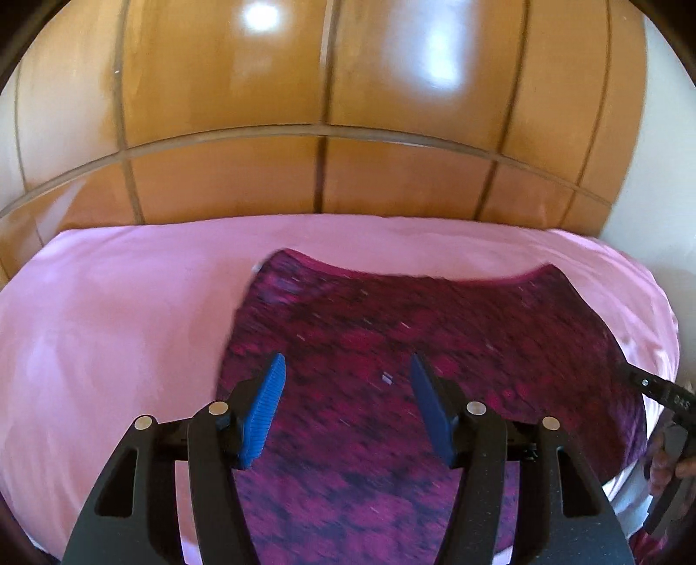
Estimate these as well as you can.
Tell me whether the spot at pixel [314, 180] is closer to the camera than the spot at pixel [177, 381].
(1) Yes
(2) No
2
Can you tell how far the spot at pixel [540, 136] is from the camera?
(1) 439 millimetres
(2) 207 millimetres
1
Please tell me the depth of the spot at pixel [238, 408] as seen from the camera.
(1) 40 millimetres
(2) 74 millimetres
2
How much is the distance from the spot at pixel [164, 334] to the spot at pixel [306, 178]?
(1) 354 millimetres
(2) 169 millimetres
1
